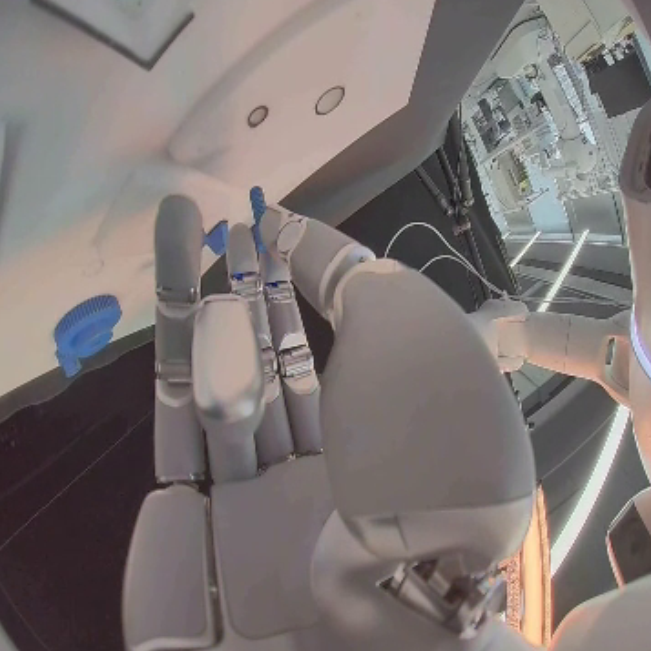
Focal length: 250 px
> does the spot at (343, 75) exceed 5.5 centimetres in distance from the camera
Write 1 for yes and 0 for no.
1
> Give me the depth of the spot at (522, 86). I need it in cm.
Around 176.6 centimetres
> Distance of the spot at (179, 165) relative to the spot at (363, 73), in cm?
Around 12.3 centimetres
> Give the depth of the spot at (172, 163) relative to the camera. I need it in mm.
Around 100 millimetres
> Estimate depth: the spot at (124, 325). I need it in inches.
Around 9.0 inches
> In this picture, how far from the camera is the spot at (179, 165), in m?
Around 0.104 metres
